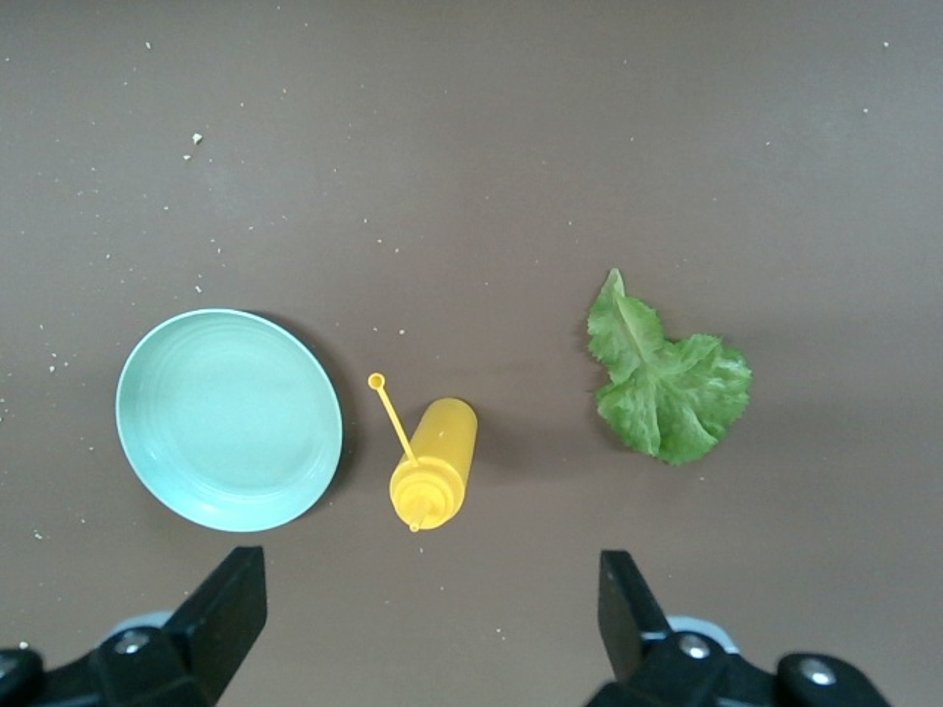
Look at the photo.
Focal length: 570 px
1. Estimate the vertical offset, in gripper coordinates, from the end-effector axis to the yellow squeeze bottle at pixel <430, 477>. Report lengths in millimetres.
It's 35 mm down in the gripper's frame.
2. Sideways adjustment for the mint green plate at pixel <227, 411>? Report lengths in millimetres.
Roughly 204 mm left.
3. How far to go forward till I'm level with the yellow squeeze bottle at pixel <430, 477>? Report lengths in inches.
7.1 in ahead.
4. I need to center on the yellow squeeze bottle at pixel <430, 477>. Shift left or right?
Going by the photo, left.
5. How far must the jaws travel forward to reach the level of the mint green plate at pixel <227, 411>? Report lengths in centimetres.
About 33.7 cm, forward only.
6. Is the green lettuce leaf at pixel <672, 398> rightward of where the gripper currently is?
yes
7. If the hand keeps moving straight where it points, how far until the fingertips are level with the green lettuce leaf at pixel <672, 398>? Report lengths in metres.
Looks like 0.303 m.
